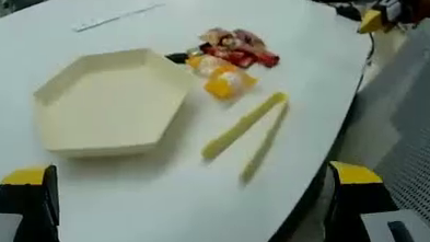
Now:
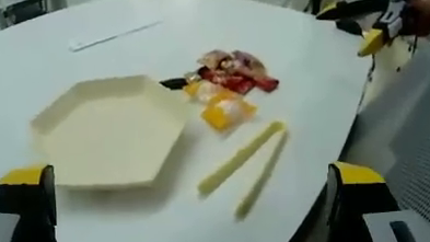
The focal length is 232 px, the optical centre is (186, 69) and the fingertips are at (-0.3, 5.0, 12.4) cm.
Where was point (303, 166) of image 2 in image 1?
[304, 138]
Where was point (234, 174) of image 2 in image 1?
[237, 141]
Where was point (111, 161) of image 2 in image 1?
[114, 127]
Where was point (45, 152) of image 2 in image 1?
[47, 123]
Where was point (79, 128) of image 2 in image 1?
[82, 99]
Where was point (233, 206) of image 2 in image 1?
[237, 171]
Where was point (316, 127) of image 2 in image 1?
[317, 101]
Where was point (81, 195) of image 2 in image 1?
[84, 162]
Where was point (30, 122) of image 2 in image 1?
[33, 94]
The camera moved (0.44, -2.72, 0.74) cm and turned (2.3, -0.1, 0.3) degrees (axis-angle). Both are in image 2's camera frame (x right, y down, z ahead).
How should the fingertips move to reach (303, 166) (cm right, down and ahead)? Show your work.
Match in image 1: (304, 138)
Lens distortion: too large to triangulate
Estimated depth ≈ 22.9 cm
Right of the camera ≈ 13.7 cm
Down from the camera ≈ 11.4 cm
Offset = (right, down, depth) − fingertips = (13.7, 11.4, 22.9) − (-0.3, 5.0, 12.4) = (14.0, 6.4, 10.5) cm
Between the fingers? no
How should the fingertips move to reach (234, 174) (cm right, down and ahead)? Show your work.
Match in image 1: (237, 141)
Lens distortion: too large to triangulate
Estimated depth ≈ 23.2 cm
Right of the camera ≈ 5.2 cm
Down from the camera ≈ 11.5 cm
Offset = (right, down, depth) − fingertips = (5.2, 11.5, 23.2) − (-0.3, 5.0, 12.4) = (5.5, 6.5, 10.8) cm
Between the fingers? no
